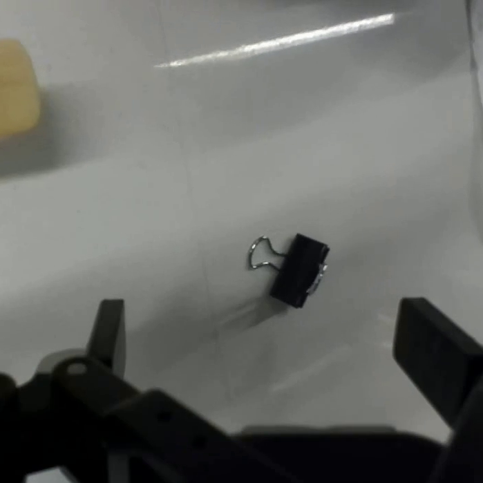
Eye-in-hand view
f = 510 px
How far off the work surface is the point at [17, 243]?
0.0 centimetres.

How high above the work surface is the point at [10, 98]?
3.1 centimetres.

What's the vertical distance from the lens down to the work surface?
17.6 centimetres.

